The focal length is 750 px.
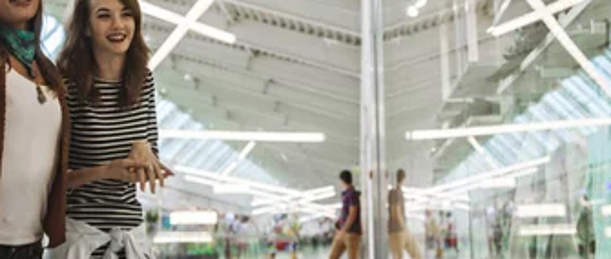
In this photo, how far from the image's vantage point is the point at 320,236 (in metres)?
11.2

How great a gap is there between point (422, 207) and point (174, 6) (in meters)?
4.18

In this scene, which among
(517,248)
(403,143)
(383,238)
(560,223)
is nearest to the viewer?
(560,223)

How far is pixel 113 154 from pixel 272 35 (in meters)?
9.02

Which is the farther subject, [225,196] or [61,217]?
[225,196]

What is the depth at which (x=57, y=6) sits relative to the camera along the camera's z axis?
152cm

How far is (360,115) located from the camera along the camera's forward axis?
12215 mm

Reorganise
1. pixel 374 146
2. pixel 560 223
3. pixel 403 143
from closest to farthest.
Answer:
pixel 560 223, pixel 403 143, pixel 374 146

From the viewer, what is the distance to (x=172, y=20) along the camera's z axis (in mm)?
6510

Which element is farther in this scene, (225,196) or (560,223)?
(225,196)

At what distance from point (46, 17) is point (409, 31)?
234 centimetres

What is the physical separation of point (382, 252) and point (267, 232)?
4355 millimetres

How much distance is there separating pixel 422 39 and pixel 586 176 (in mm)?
2037

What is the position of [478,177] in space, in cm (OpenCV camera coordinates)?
(51, 14, 223)

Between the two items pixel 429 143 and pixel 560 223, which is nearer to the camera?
pixel 560 223

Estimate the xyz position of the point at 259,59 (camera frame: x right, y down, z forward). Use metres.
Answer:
(-0.61, -0.94, 10.07)

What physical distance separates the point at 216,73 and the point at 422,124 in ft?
17.0

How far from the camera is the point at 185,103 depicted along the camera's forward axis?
7.16 meters

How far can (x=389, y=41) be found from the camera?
14.9 feet

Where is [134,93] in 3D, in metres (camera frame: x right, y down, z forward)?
(-0.31, -0.07, 1.39)

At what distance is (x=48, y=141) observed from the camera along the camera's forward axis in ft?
3.86

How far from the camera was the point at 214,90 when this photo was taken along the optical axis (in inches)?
324

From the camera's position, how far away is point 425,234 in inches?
147
